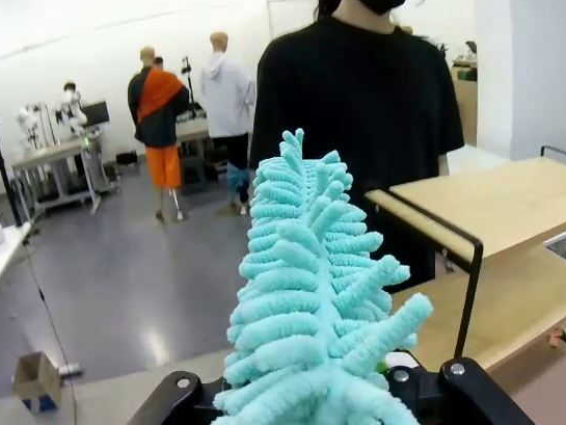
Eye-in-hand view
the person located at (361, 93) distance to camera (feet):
2.0
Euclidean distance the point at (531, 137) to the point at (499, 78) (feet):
1.4
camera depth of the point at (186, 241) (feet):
10.6
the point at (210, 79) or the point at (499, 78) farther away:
point at (210, 79)
